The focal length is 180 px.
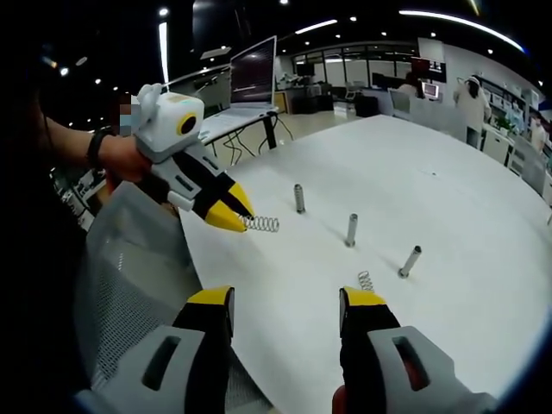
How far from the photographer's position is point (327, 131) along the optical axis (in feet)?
2.331

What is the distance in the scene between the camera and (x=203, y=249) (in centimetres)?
31.1

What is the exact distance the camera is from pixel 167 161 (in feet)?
0.568

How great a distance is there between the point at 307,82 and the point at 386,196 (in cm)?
552.7

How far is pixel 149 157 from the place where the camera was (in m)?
0.156

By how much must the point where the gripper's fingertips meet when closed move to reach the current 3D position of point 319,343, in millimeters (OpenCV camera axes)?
(38, 91, 42)

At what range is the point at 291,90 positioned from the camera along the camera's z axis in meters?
4.275

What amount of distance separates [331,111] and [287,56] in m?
2.493

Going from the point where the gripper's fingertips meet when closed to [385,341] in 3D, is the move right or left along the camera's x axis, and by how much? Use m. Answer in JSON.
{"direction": "right", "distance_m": 0.035}

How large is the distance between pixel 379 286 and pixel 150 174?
32.1cm

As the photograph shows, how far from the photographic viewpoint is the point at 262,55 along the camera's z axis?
0.414 meters

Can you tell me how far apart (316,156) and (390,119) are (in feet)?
2.359

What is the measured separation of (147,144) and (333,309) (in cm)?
28.4

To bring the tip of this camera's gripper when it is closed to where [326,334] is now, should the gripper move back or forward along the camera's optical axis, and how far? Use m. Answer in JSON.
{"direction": "forward", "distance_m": 0.049}

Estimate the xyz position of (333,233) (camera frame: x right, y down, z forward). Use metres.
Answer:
(0.084, 0.037, 0.294)

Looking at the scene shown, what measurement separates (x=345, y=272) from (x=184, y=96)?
29.7cm

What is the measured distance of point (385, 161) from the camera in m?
0.452

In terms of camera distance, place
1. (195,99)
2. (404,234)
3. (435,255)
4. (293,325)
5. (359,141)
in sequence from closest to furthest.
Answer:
(195,99) < (293,325) < (435,255) < (404,234) < (359,141)

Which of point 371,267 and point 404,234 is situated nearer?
point 371,267

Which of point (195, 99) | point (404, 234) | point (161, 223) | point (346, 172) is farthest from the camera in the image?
point (346, 172)

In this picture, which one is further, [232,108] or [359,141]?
[232,108]

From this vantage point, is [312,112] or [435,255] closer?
[435,255]

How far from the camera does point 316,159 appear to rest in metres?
0.514

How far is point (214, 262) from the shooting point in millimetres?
285

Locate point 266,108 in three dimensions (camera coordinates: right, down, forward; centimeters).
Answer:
(-4.9, -31.6, 49.8)

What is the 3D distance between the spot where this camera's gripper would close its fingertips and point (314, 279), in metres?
0.122

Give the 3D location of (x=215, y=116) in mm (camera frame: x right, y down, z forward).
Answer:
(-275, -382, 636)
